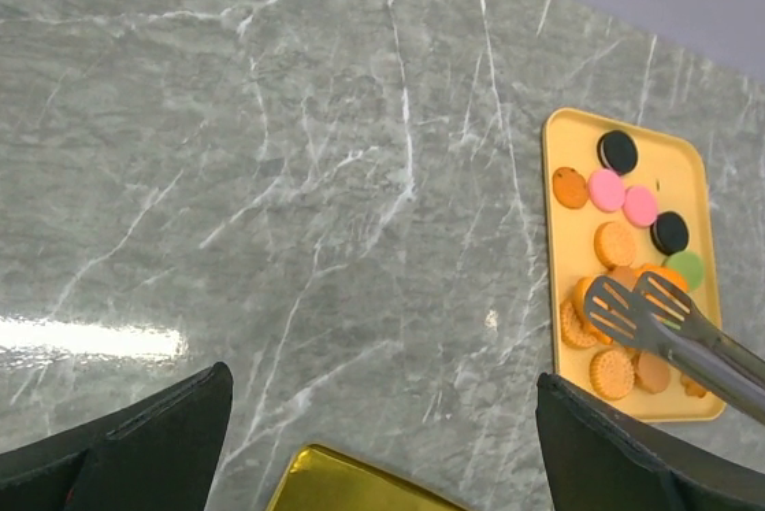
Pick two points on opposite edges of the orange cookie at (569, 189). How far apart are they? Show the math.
True span ≈ 3.9 cm
Edges: (569, 167), (569, 207)
Span in the image = 207 - 167 = 40 px
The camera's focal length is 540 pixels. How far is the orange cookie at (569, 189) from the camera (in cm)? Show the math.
Distance = focal length · true span / span in the image = 540 · 3.9 / 40 = 52.6 cm
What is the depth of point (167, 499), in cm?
11.1
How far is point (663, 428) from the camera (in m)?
0.533
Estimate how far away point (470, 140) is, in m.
0.490
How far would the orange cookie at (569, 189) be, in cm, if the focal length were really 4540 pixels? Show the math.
Distance = focal length · true span / span in the image = 4540 · 3.9 / 40 = 442.6 cm
